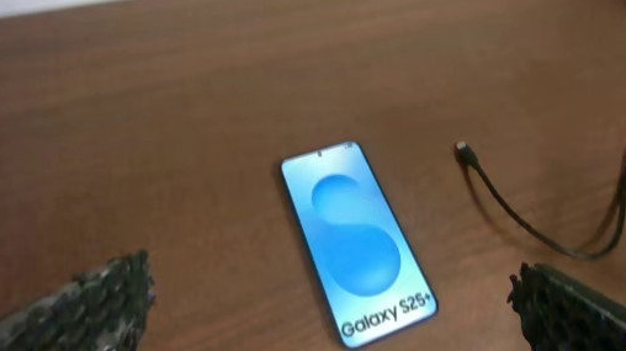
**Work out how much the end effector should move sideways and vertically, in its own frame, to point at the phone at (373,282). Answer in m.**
right by 0.025 m and down by 0.151 m

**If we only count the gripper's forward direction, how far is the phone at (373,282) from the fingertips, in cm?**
14.7 cm

